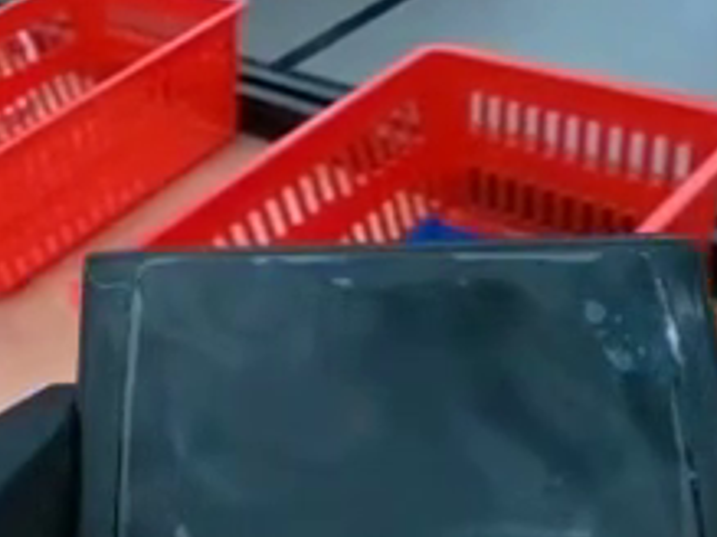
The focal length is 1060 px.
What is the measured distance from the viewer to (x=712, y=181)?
267 mm

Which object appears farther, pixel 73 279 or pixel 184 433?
pixel 73 279

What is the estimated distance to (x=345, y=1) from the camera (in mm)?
2649

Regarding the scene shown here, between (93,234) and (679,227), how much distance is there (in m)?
0.213

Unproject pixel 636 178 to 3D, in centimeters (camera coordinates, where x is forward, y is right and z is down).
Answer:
(30.9, 7.9, -2.6)

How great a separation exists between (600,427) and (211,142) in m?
0.337

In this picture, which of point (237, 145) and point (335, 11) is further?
point (335, 11)

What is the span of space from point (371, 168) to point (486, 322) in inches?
9.37

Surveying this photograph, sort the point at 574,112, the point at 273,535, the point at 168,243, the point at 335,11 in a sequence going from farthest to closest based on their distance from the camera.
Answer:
the point at 335,11
the point at 574,112
the point at 168,243
the point at 273,535

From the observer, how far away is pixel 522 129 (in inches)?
12.99

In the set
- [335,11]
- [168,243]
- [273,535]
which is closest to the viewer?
[273,535]

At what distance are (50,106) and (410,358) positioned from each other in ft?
1.301

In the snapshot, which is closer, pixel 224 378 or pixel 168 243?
pixel 224 378

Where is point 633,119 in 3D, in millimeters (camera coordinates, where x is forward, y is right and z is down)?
(302, 77, -42)

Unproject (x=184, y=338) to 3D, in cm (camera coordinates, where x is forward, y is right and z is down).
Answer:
(9.7, -1.6, 0.6)

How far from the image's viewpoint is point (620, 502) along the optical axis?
0.093 m

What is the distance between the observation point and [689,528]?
93 mm

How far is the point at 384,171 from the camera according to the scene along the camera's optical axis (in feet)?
1.108

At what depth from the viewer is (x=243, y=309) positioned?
0.099 meters

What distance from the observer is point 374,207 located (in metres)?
0.338

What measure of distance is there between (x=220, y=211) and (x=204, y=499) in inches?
8.08

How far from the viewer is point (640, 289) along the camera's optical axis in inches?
3.96
